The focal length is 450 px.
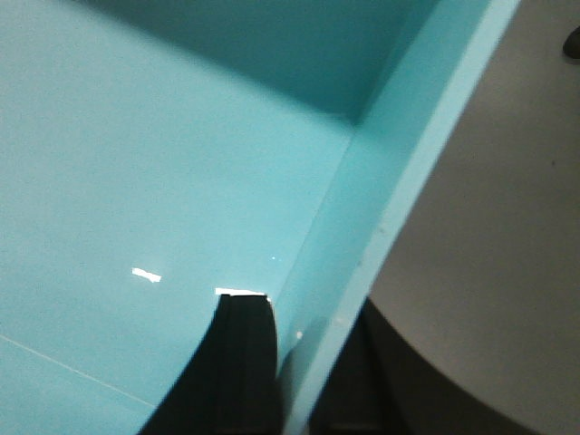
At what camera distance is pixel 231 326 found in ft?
0.301

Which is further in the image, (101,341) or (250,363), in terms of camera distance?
(101,341)

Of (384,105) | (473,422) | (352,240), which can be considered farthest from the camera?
(384,105)

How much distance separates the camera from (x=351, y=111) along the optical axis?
18.8 centimetres

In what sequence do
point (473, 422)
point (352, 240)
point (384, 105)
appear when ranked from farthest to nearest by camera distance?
1. point (384, 105)
2. point (352, 240)
3. point (473, 422)

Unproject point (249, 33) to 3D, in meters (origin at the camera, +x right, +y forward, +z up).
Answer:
(-0.017, 0.188, 0.070)

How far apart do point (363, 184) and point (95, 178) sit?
0.120m

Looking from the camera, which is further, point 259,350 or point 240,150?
point 240,150

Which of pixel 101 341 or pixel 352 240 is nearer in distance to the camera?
pixel 352 240

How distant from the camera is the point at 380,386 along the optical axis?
7.5cm

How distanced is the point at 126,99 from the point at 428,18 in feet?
0.398

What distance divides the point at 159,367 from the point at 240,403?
14.3cm

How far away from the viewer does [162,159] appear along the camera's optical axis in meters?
0.189

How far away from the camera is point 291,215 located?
19.3 centimetres

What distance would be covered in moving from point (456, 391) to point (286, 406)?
1.12 inches

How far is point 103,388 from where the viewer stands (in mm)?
202

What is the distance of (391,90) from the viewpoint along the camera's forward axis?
15.2cm

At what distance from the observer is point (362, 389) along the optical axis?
0.077m

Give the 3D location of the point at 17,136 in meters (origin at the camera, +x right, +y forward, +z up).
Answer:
(-0.116, 0.193, 0.028)

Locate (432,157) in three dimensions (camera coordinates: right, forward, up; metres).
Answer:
(0.026, 0.083, 0.008)

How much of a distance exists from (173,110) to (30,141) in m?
0.063

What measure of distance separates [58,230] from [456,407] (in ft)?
0.580

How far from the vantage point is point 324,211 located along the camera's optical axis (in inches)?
6.98
